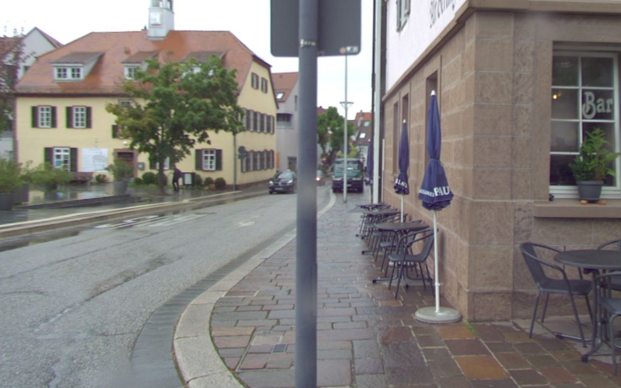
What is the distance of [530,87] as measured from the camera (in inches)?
182

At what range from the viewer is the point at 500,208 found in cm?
468

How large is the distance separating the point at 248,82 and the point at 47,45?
108 feet

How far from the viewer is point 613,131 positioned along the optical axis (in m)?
5.13

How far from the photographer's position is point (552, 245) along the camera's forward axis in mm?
4684

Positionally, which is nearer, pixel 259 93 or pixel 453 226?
pixel 453 226

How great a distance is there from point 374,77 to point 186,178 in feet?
79.9

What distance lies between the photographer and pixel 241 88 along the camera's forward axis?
3959cm

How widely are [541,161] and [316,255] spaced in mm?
5908

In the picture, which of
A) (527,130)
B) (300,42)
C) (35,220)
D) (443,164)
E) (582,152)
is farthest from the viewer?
(35,220)

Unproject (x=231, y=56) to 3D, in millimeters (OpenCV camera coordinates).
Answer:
(-6188, -10562, 42531)

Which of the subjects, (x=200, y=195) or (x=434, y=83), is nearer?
(x=434, y=83)

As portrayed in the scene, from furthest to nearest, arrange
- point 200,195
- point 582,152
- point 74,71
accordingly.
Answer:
1. point 74,71
2. point 200,195
3. point 582,152

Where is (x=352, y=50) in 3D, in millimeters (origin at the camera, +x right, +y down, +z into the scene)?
(260, -855, 3217)

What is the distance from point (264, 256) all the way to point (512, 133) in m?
6.41

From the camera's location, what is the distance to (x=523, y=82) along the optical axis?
4.63m

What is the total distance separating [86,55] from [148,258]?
39560 millimetres

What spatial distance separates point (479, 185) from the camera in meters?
4.71

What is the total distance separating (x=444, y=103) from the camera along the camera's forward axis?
246 inches

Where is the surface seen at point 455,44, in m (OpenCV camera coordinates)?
(1.60, -1.61, 5.68)

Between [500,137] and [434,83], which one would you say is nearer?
[500,137]

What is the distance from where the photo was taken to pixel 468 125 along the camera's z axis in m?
4.97

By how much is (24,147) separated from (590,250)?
44.4m
